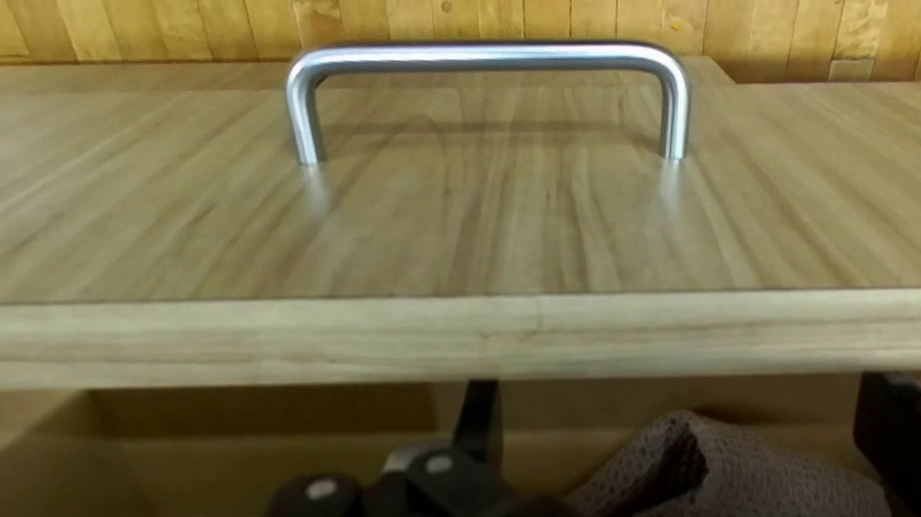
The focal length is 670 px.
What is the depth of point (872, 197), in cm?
16.6
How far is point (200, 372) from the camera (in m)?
0.131
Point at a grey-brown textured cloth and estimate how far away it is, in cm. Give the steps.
Position in the image: (697, 479)
Edges: (593, 475), (864, 476)
Apparent size = √((864 − 593)² + (476 − 475)²) = 271 px
Real size ≈ 12.2 cm
Distance = focal length × real size / apparent size = 670 × 12.2 / 271 = 30.2 cm
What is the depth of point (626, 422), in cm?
30.0
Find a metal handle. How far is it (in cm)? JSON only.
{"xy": [572, 55], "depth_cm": 16.7}
